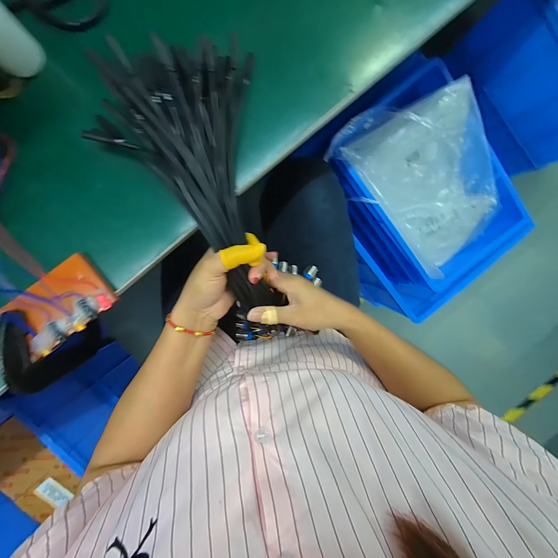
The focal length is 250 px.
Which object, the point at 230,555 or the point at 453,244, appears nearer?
the point at 230,555

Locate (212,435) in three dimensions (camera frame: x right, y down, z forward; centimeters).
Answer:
(-6.0, 14.3, 22.6)

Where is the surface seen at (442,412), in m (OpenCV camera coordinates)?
(0.194, 0.158, 0.294)

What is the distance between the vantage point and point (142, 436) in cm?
29.8

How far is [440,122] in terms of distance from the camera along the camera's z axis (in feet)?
1.72

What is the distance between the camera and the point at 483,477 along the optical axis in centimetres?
18.5

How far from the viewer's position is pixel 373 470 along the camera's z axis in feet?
0.64

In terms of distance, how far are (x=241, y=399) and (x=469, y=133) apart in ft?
2.30

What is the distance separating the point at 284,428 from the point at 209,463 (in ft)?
0.23

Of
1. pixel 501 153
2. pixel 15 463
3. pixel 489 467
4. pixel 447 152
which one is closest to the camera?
pixel 489 467

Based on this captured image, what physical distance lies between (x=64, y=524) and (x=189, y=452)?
0.400 feet

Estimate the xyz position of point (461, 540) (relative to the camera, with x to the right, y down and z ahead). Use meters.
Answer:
(0.113, 0.161, 0.153)

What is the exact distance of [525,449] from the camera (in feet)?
0.76

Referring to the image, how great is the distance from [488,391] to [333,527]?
1.42m

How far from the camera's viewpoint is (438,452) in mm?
200

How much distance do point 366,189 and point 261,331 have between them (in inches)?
15.21

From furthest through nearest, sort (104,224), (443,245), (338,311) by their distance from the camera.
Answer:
1. (443,245)
2. (104,224)
3. (338,311)

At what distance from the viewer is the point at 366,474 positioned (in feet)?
0.64

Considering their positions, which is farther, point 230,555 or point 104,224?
point 104,224

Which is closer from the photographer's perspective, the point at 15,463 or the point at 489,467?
the point at 489,467

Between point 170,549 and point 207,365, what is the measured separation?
25.3cm

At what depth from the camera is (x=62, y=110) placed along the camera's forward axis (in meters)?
0.31

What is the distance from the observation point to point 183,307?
0.30 m
